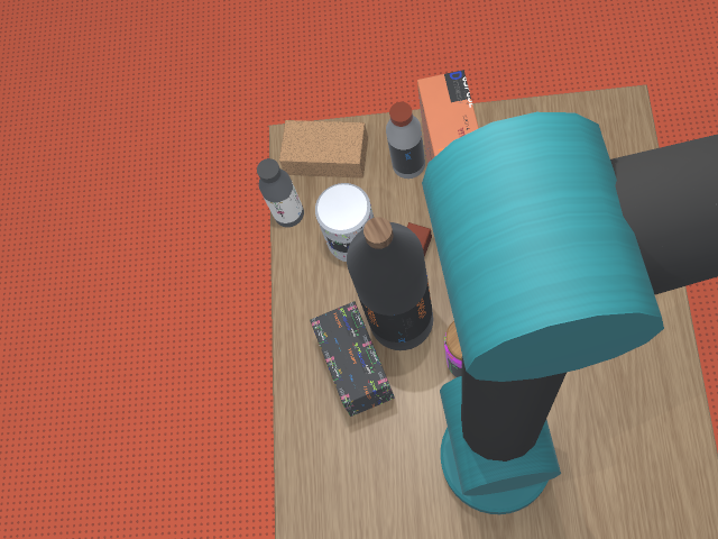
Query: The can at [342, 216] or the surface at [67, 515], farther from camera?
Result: The surface at [67, 515].
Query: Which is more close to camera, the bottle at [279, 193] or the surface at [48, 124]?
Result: The bottle at [279, 193].
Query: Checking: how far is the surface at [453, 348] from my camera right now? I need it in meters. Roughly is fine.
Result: Approx. 1.1 metres.
